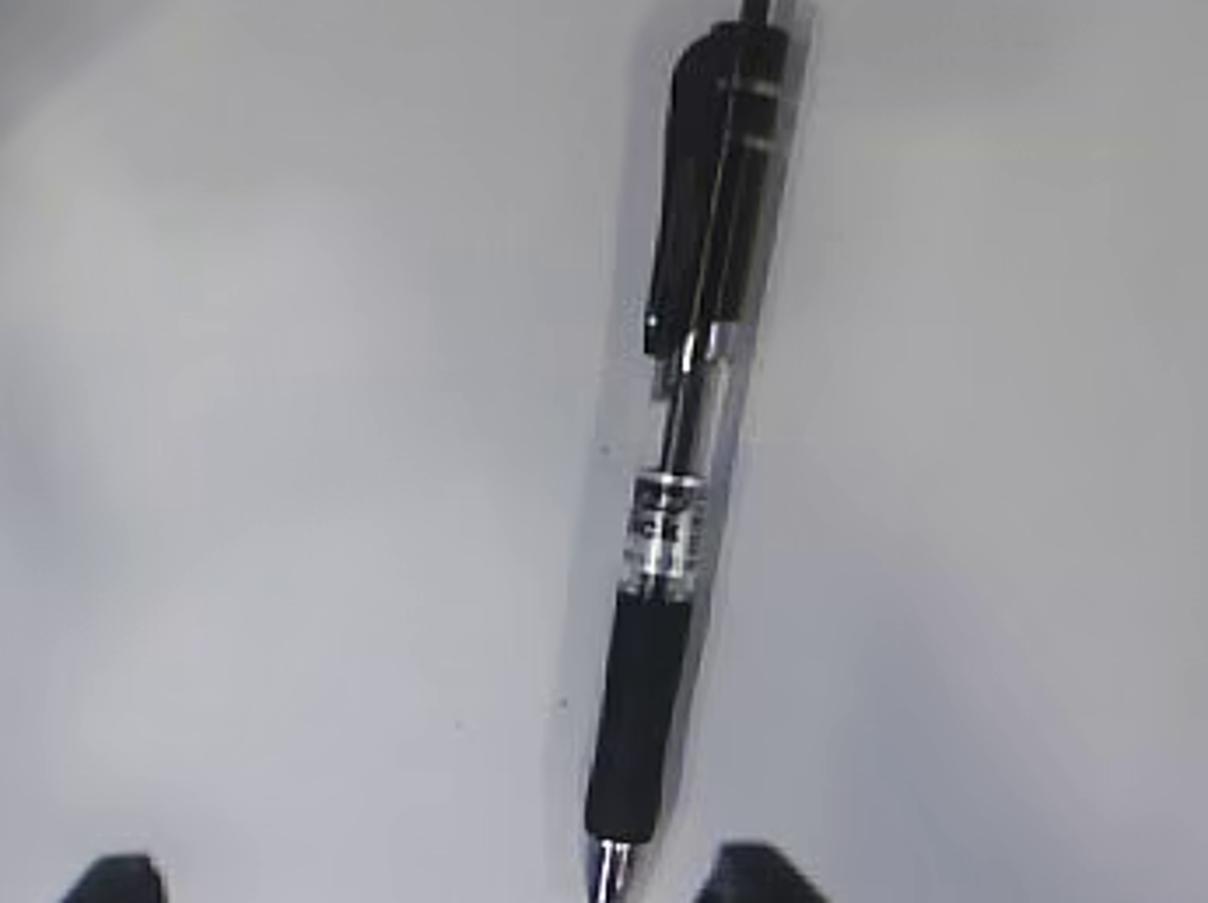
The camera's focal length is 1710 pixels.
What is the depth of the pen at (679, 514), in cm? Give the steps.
Actual span ~ 12.7 cm
Edge pixels: (638, 859), (739, 18)
Span in the image = sqrt((739 - 638)**2 + (859 - 18)**2) = 847 px
Distance = focal length * actual span / span in the image = 1710 * 12.7 / 847 = 25.6 cm
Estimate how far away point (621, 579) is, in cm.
26.2
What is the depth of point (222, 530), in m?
0.28
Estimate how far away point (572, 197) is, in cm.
26.4
